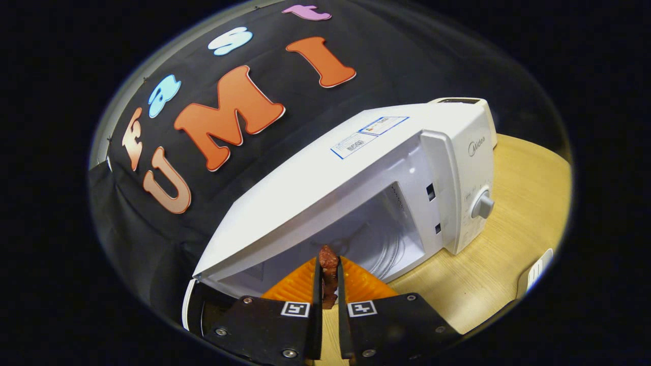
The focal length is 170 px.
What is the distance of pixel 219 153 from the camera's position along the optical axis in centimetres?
44.7

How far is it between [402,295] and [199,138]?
0.639m

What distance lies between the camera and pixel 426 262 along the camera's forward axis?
218 mm

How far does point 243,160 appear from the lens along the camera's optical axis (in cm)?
47.9

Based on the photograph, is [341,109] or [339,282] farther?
[341,109]

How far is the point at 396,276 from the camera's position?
0.715ft

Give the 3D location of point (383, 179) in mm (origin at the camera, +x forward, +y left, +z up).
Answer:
(122, -45, 7)

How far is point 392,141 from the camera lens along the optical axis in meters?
0.122

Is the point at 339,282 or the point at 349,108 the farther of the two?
the point at 349,108

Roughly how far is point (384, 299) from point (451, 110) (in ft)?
0.608

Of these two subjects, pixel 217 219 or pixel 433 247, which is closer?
pixel 433 247

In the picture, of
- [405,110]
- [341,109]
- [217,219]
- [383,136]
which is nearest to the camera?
[383,136]

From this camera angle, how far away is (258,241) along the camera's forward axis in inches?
4.80

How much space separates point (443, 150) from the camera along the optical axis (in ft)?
0.323

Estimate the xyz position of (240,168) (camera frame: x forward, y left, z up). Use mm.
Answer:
(488, 289, 71)

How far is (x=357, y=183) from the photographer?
11.8 centimetres

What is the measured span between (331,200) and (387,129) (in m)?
0.107

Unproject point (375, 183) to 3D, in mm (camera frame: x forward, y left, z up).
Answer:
(122, -38, 3)

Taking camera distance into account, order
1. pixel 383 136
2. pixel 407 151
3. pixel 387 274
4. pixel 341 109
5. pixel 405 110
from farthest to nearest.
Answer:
pixel 341 109
pixel 387 274
pixel 405 110
pixel 383 136
pixel 407 151

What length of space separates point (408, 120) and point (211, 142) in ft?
1.820

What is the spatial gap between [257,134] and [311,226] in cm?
45.0

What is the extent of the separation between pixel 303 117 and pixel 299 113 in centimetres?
1.9

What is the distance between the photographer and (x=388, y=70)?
43.4cm
